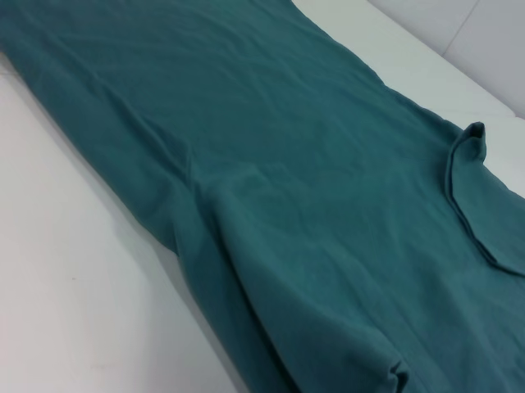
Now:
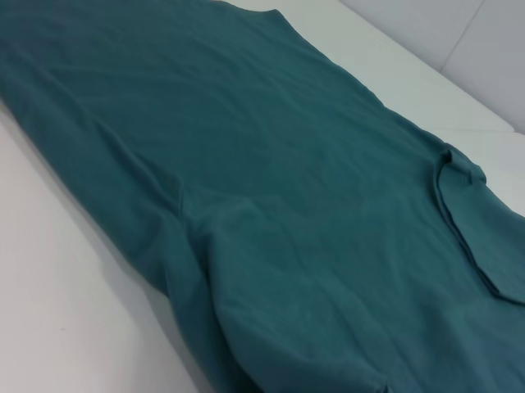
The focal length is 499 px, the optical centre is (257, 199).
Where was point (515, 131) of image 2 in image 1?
[516, 116]
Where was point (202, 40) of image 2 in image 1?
[206, 14]
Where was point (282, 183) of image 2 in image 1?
[286, 154]
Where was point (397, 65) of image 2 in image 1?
[398, 46]
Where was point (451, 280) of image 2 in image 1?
[449, 249]
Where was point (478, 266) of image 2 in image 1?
[476, 237]
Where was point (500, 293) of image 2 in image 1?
[498, 263]
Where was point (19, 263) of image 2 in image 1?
[34, 217]
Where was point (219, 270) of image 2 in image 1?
[227, 230]
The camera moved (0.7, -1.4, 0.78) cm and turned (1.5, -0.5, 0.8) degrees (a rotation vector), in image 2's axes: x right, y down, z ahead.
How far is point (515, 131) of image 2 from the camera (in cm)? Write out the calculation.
In image 1: (516, 116)
Lens distortion: small
Without the rotation = (516, 116) rotated by (-1.5, 0.5, -0.8) degrees = (519, 125)
Disparity in y = 125 − 131 = -6 px, too small to triangulate
Estimated depth ≈ 85.9 cm
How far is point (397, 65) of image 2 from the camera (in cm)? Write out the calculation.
In image 1: (398, 46)
Lens distortion: small
Without the rotation = (398, 46) rotated by (-1.5, 0.5, -0.8) degrees = (400, 58)
Disparity in y = 58 − 65 = -7 px, too small to triangulate
Estimated depth ≈ 87.7 cm
